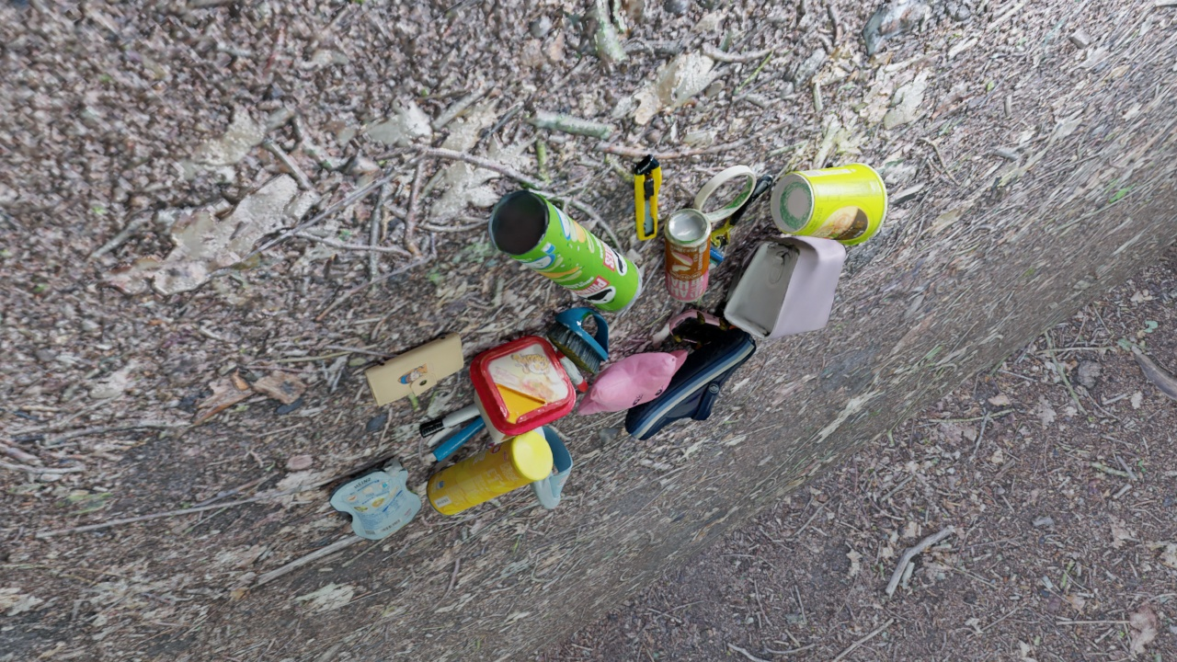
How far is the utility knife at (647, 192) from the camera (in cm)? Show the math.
Edge pixels: (647, 155), (650, 239)
Actual size across the line of sight ≈ 9.7 cm
Size in the image = √((650 − 647)² + (239 − 155)²) = 84 px
Focal length ≈ 840 px
Depth = focal length × actual size / size in the image = 840 × 9.7 / 84 = 97.0 cm
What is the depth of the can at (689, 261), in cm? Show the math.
Edge pixels: (686, 208), (686, 302)
Actual size across the line of sight ≈ 12.2 cm
Size in the image = 302 − 208 = 94 px
Depth = focal length × actual size / size in the image = 840 × 12.2 / 94 = 109.0 cm
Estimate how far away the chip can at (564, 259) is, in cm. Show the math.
Edge pixels: (493, 206), (637, 298)
Actual size across the line of sight ≈ 18.7 cm
Size in the image = √((637 − 493)² + (298 − 206)²) = 171 px
Depth = focal length × actual size / size in the image = 840 × 18.7 / 171 = 91.9 cm
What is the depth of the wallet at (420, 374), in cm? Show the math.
Edge pixels: (371, 392), (462, 352)
Actual size across the line of sight ≈ 11.8 cm
Size in the image = √((462 − 371)² + (392 − 352)²) = 99 px
Depth = focal length × actual size / size in the image = 840 × 11.8 / 99 = 100.1 cm
